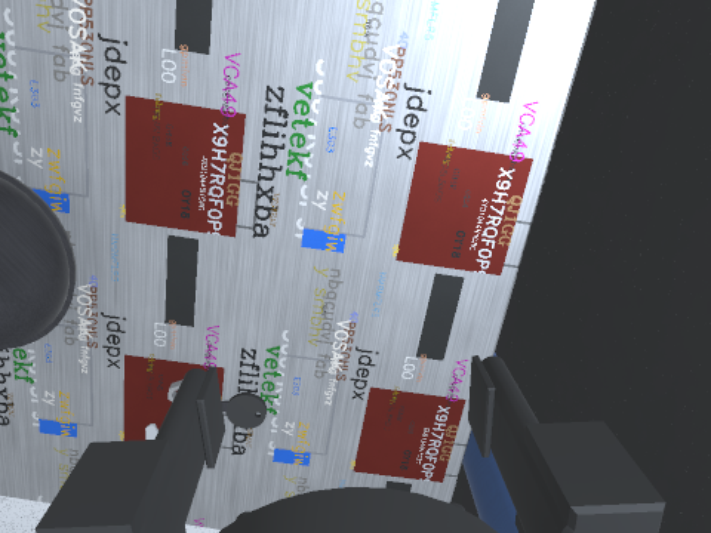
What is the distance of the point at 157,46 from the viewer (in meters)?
0.257

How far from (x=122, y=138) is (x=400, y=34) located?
154mm

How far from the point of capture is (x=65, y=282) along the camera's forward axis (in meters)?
0.285

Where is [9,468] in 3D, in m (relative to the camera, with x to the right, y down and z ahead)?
(-0.235, 0.137, 0.347)

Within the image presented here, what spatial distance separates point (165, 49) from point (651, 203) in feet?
1.716

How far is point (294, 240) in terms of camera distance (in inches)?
11.58

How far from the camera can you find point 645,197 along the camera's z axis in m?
0.585

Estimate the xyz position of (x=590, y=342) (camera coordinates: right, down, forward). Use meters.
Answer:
(0.290, 0.094, 0.653)

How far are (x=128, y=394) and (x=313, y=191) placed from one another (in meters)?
0.178

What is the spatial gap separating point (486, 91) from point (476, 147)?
0.093 ft

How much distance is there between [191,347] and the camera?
317 mm

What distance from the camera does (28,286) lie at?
0.296 metres

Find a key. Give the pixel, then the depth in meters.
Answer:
(245, 410), 0.330 meters

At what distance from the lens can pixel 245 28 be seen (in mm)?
255

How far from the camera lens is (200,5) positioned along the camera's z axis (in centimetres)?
25.1

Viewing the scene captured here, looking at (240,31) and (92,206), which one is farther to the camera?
(92,206)
